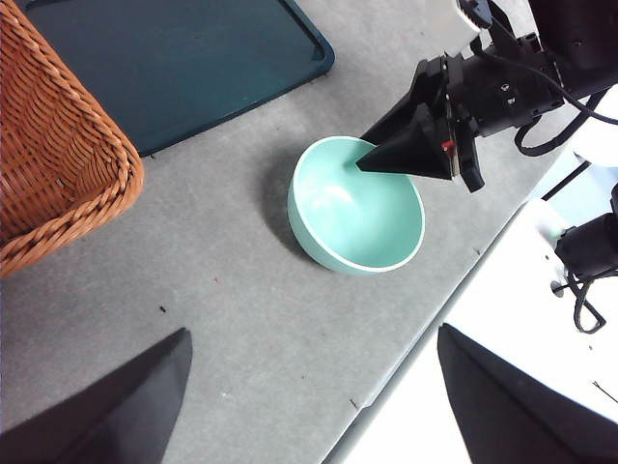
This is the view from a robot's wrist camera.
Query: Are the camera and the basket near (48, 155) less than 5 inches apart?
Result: No
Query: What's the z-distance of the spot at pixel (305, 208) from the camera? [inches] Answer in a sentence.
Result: The distance between the lens and the spot at pixel (305, 208) is 15.3 inches.
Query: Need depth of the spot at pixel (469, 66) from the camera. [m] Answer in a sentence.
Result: The spot at pixel (469, 66) lies at roughly 0.319 meters from the camera.
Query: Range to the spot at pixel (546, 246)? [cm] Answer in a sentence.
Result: Along the camera's viewing axis, the spot at pixel (546, 246) is 51.8 centimeters out.
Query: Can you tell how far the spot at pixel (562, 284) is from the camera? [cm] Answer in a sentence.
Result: The spot at pixel (562, 284) is at a depth of 50.0 centimeters.
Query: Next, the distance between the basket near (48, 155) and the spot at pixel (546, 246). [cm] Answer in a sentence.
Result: The real-world distance between the basket near (48, 155) and the spot at pixel (546, 246) is approximately 50.6 centimeters.
